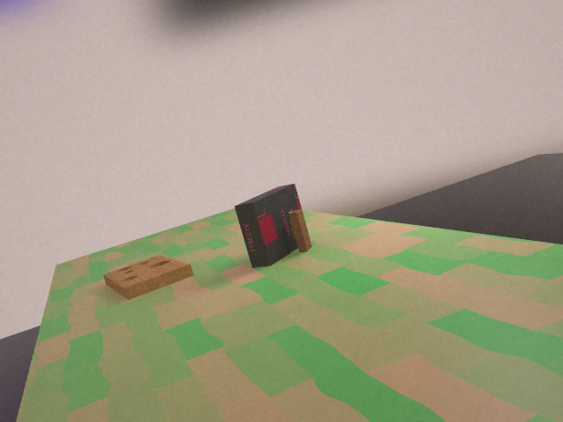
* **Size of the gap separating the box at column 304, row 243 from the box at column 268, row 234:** 1.6 cm
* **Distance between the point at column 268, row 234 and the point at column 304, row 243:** 6.3 cm
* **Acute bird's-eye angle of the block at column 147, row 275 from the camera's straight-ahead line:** 25°
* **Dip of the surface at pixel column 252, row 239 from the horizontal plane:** 90°
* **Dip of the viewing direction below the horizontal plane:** 8°
